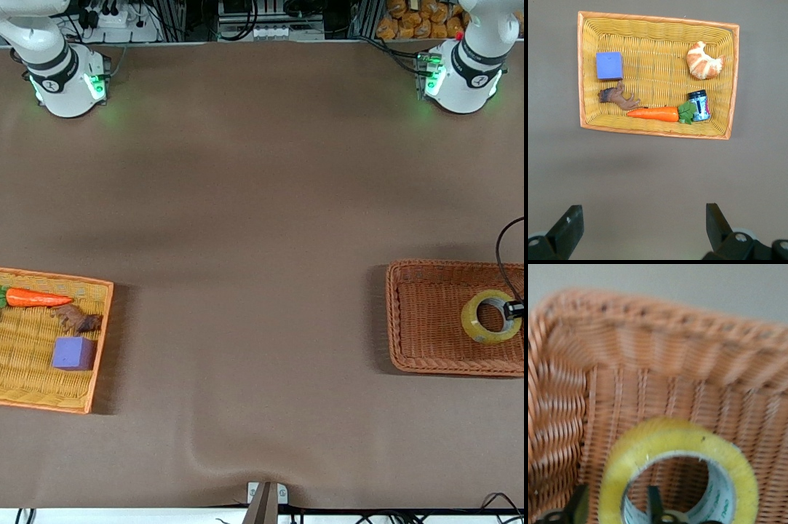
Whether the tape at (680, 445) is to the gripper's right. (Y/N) Y
